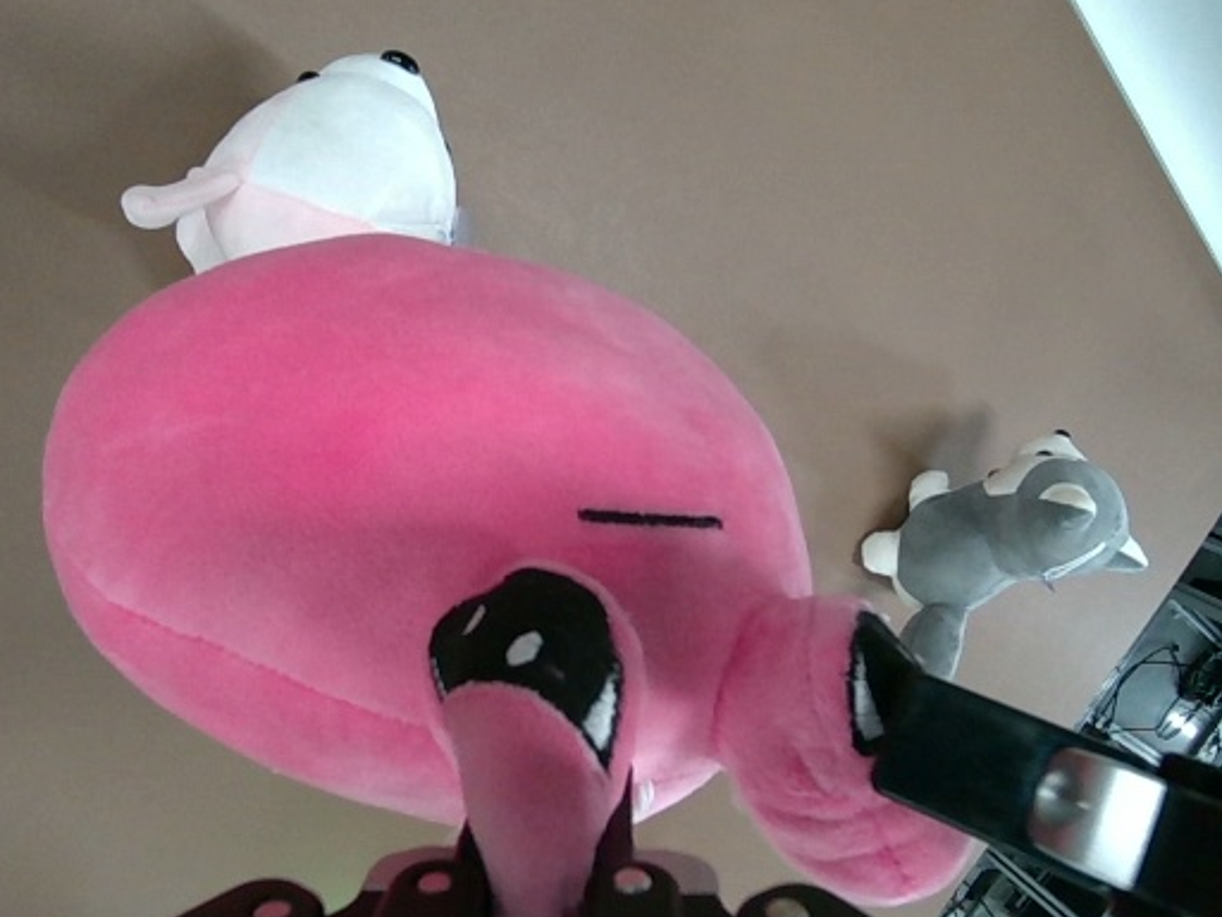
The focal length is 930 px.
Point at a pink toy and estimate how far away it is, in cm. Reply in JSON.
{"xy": [406, 512], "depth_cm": 16.4}
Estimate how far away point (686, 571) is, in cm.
17.6
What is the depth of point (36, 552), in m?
0.508
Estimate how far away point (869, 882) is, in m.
0.177
